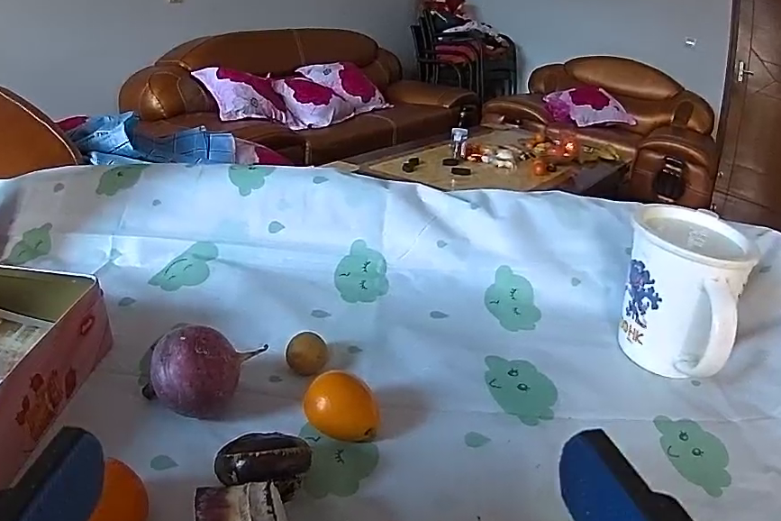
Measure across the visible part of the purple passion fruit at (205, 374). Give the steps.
True size ≈ 5.0 cm
Opposite edges: (149, 355), (238, 385)
Size in pixels = √((238 − 149)² + (385 − 355)²) = 94 px
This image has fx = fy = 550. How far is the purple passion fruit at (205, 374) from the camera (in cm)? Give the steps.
Depth = focal length × true size ÷ size in pixels = 550 × 5.0 ÷ 94 = 29.3 cm
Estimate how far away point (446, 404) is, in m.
0.305
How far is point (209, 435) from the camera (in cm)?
28.2
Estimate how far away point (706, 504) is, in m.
0.222
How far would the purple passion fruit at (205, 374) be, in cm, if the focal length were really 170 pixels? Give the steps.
Depth = focal length × true size ÷ size in pixels = 170 × 5.0 ÷ 94 = 9.0 cm
